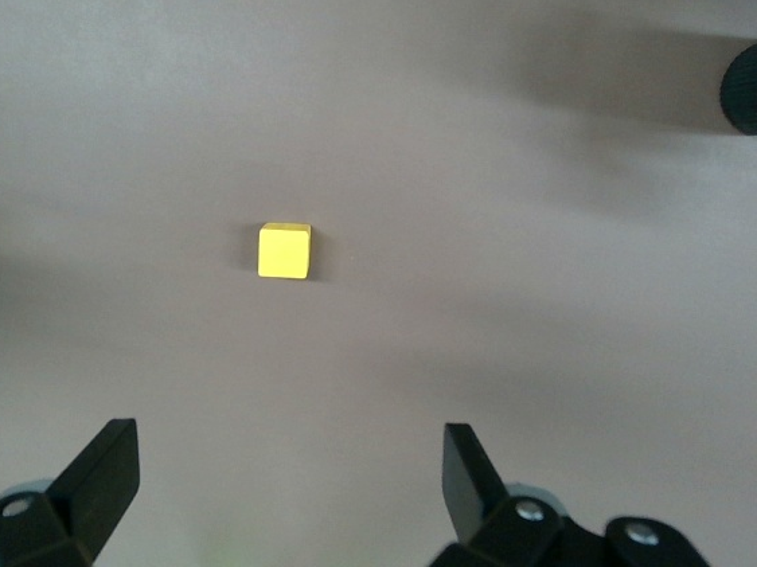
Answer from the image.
the yellow block approach depth from the jaw tips = 364 mm
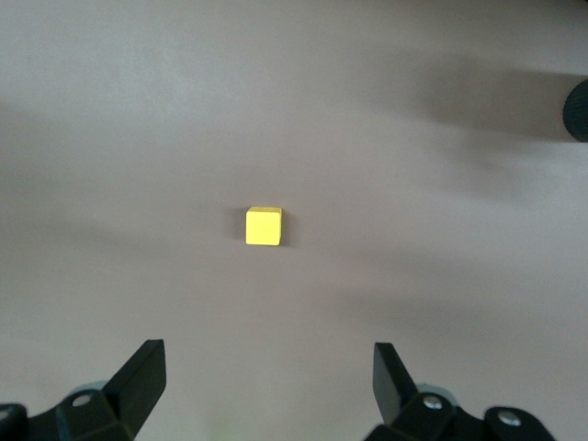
the yellow block approach depth from the jaw tips = 360 mm
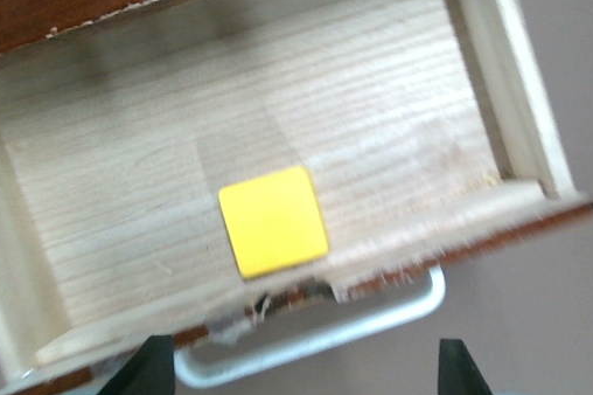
the handle approach depth from the jaw tips = 92 mm
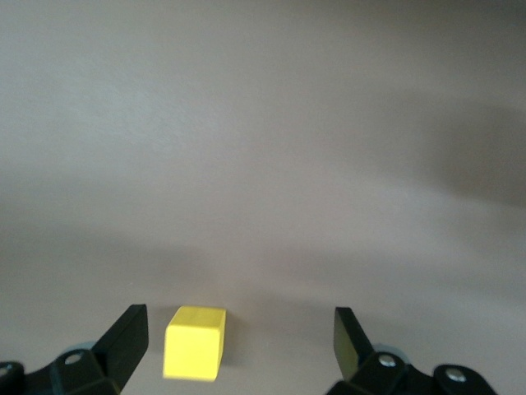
the block approach depth from the jaw tips = 120 mm
